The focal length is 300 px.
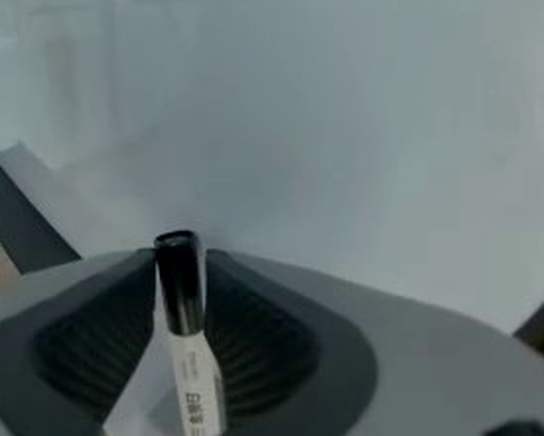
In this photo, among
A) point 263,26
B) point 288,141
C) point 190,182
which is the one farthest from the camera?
point 190,182

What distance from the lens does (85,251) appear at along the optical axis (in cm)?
22.9

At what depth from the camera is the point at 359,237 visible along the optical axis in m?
0.10

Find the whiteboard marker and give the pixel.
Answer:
(186,373)

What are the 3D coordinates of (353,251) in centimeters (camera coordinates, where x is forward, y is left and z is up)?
(10.9, -2.8, -1.2)

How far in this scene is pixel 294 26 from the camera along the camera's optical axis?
6.9 cm

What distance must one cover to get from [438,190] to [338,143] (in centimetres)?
3.1

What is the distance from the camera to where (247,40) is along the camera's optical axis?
7.7cm

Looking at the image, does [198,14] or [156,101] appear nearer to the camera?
[198,14]

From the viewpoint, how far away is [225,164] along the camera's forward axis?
11.0 centimetres

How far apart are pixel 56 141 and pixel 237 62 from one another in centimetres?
15.6

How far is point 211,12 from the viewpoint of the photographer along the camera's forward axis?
0.244ft

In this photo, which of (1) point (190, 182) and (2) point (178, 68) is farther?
(1) point (190, 182)

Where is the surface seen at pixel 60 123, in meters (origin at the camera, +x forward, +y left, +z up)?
(0.149, 0.132, 0.052)

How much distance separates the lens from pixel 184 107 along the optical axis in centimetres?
10.2

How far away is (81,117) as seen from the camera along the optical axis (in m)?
0.14

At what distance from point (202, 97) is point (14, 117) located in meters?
0.21

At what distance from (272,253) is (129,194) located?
0.275 feet
